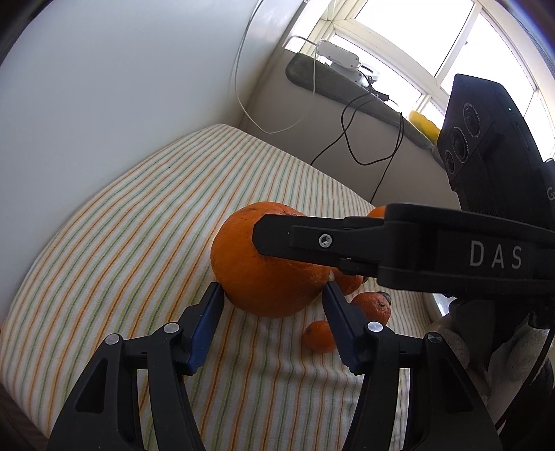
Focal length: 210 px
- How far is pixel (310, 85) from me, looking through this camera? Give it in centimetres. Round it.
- approx. 41 cm
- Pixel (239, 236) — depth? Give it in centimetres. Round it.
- approx. 10 cm
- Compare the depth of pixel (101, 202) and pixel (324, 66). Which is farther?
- pixel (324, 66)
